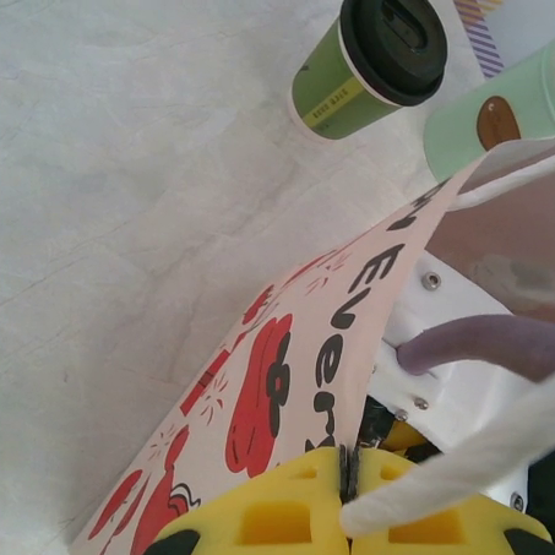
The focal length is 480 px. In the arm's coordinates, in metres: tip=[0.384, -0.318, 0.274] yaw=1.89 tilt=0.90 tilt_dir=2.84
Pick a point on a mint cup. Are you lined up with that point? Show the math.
Mint cup: at (501, 118)
Going straight down, the gripper lands at: (105, 432)
Offset right in the picture ≈ 0.273 m
Offset up in the picture ≈ 0.263 m
Picture right, in the arm's axes = (cos(yaw), sin(yaw)) = (cos(1.89), sin(1.89)) = (-0.314, 0.949)
Picture up, in the arm's axes = (-sin(yaw), cos(yaw)) = (-0.949, -0.314)
Move = offset right × picture right + offset up × picture up = 0.273 × (-0.314, 0.949) + 0.263 × (-0.949, -0.314) = (-0.335, 0.176) m
Target = tip + move = (0.384, -0.318) + (-0.335, 0.176) = (0.049, -0.142) m
Length of the move = √((-0.335)² + 0.176²) = 0.378 m
Lined up (within 0.02 m)? 0.378 ≥ 0.02, so no
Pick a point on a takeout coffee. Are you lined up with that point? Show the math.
Takeout coffee: at (373, 56)
Going straight down, the gripper lands at: (105, 432)
Offset right in the picture ≈ 0.111 m
Offset up in the picture ≈ 0.235 m
Picture right, in the arm's axes = (cos(yaw), sin(yaw)) = (cos(1.89), sin(1.89)) = (-0.314, 0.949)
Picture up, in the arm's axes = (-sin(yaw), cos(yaw)) = (-0.949, -0.314)
Move = offset right × picture right + offset up × picture up = 0.111 × (-0.314, 0.949) + 0.235 × (-0.949, -0.314) = (-0.258, 0.032) m
Target = tip + move = (0.384, -0.318) + (-0.258, 0.032) = (0.126, -0.286) m
Length of the move = √((-0.258)² + 0.032²) = 0.260 m
Lined up (within 0.02 m)? 0.260 ≥ 0.02, so no
